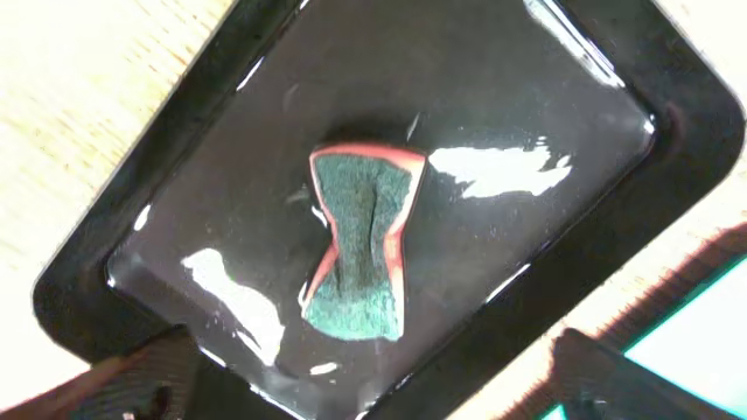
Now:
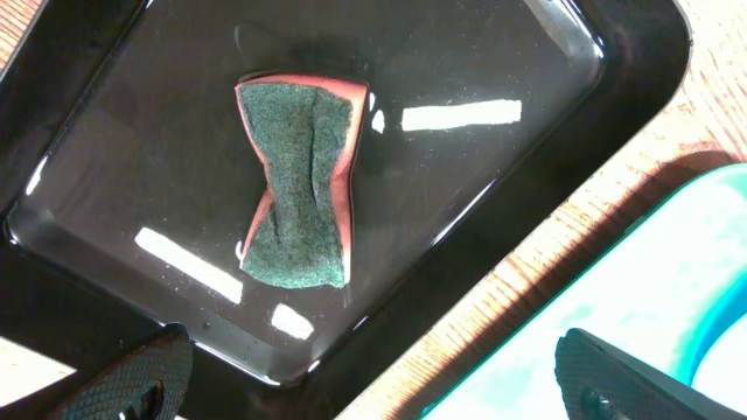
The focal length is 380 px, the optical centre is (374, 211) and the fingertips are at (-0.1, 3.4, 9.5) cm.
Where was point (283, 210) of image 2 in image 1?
[346, 268]
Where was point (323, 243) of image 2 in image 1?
[379, 297]
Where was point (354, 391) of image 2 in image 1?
out of view
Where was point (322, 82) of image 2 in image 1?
[386, 153]
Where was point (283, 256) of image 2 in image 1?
[342, 308]
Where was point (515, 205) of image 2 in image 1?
[567, 270]
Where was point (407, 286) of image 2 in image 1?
[458, 342]
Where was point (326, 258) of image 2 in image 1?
[381, 312]
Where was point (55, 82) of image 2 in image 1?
[164, 151]
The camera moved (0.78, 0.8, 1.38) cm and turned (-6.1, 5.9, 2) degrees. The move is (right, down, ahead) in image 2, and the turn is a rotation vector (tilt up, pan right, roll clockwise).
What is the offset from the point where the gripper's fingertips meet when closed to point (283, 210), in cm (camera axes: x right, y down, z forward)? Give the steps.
In image 1: (346, 268)
Lens distortion: small
Corrected for the turn = (346, 268) rotated by (6.1, -5.9, -2) degrees = (308, 229)
Shift in x = 308 - 283 = 25 px
Pixels from centre = 308 - 374 = -66 px
Depth = (focal length × move right - pixels from centre × move ahead) / shift = (380 × 0.78 - (-66) × 1.38) / 25 = (296.4 - (-91.08)) / 25 = 387.48 / 25 = 15.5 cm
Right of the camera = (x - centre x) × depth / focal length = (283 - 374) × 15.5 / 380 = -3.7 cm
Down from the camera = (y - centre y) × depth / focal length = (210 - 211) × 15.5 / 380 = 0.0 cm
From the fingertips = (right, down, depth) - fingertips = (-3.7, 0.0, 15.5) - (-0.1, 3.4, 9.5) = (-3.6, -3.4, 6.0) cm
Between the fingers? no
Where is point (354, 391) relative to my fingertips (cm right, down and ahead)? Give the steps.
In image 1: out of view, so can't triangulate
Depth by eye ≈ 19.6 cm
Right of the camera = (x - centre x) × depth / focal length = (354 - 374) × 19.6 / 380 = -1.0 cm
Down from the camera = (y - centre y) × depth / focal length = (391 - 211) × 19.6 / 380 = 9.3 cm
From the fingertips = (right, down, depth) - fingertips = (-1.0, 9.3, 19.6) - (-0.1, 3.4, 9.5) = (-0.9, 5.9, 10.1) cm
Between the fingers? no
